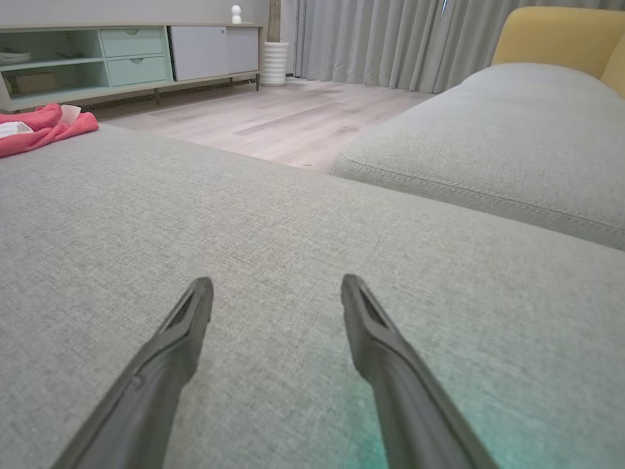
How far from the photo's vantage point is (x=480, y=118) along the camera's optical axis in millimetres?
556

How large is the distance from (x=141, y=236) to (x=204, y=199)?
2.20 inches

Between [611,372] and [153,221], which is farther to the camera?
[153,221]

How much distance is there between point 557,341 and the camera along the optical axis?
0.133 m

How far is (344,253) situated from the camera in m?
0.172

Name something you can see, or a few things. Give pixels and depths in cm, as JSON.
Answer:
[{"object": "pale green sideboard", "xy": [115, 55], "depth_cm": 176.1}, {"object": "yellow backrest", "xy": [571, 32], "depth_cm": 200.6}]

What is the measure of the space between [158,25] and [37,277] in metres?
2.344

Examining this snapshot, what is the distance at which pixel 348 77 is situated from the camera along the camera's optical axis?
3529mm

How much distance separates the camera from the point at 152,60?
6.411 feet

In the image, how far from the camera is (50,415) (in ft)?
0.267

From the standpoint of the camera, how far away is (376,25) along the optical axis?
3.234m

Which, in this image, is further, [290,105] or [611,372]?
[290,105]

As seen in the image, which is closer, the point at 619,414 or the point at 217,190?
the point at 619,414

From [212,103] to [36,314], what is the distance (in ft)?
8.353

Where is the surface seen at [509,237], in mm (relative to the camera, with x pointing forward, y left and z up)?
(208, -118, -2)

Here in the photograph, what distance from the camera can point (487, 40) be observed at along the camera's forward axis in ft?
9.547

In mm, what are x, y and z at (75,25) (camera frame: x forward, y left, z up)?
(1554, 1211, 1082)

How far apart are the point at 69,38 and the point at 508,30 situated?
265.6 cm
